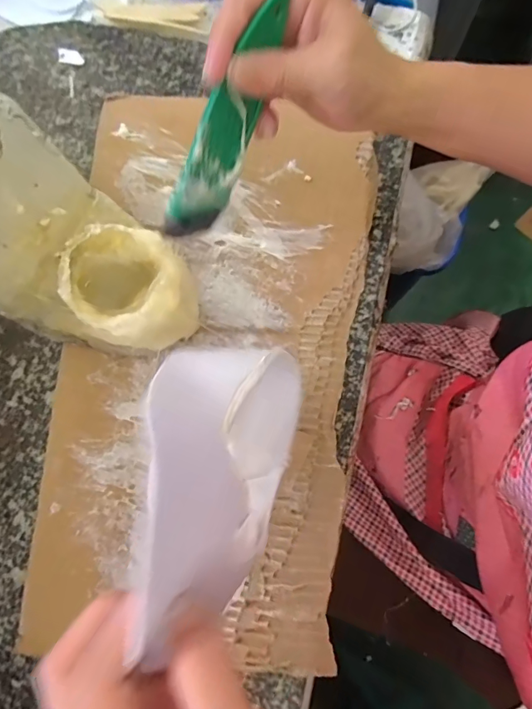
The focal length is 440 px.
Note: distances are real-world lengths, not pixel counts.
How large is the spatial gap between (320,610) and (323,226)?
0.273 meters

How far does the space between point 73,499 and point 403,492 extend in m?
0.268

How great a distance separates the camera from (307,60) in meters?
0.218

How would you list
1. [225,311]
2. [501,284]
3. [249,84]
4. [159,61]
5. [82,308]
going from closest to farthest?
[249,84]
[82,308]
[225,311]
[159,61]
[501,284]

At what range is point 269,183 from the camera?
1.130 ft

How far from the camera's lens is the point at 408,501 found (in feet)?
1.233

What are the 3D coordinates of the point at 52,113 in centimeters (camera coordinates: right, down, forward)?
(-17.5, -19.9, 38.0)

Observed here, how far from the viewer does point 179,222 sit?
0.268 meters

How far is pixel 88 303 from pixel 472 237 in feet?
3.458

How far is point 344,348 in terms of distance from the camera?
1.051 feet

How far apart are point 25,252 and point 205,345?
124 millimetres

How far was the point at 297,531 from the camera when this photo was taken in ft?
0.961

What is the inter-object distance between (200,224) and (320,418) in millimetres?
151

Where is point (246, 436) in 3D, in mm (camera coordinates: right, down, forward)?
(-11, 51, 272)

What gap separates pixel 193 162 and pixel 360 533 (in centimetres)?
33.2

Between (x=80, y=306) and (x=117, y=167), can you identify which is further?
(x=117, y=167)

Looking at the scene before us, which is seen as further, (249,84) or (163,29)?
(163,29)

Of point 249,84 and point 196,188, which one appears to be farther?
point 196,188

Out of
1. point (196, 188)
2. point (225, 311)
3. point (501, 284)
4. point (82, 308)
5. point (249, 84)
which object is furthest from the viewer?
point (501, 284)

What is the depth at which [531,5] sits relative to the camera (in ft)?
3.509

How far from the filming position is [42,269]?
0.292m

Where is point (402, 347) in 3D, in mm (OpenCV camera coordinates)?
(139, -6, 436)

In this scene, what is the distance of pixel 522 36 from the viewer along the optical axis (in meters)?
1.170
